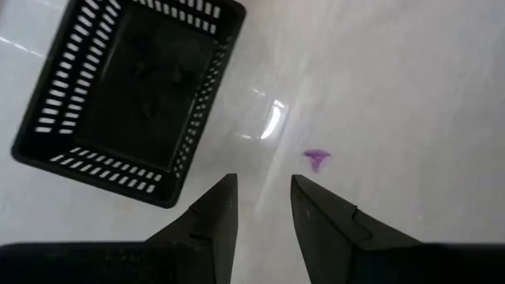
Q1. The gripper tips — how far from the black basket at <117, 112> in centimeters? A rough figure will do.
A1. 17

